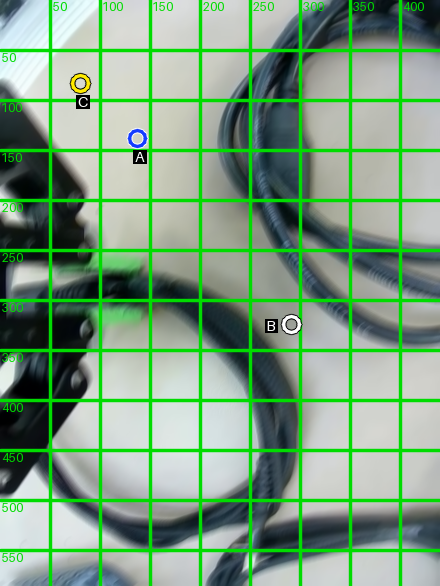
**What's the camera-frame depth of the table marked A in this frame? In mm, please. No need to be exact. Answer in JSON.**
{"value_mm": 160}

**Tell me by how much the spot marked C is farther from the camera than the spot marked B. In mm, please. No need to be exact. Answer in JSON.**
{"value_mm": 41}

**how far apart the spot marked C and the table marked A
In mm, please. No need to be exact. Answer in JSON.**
{"value_mm": 76}

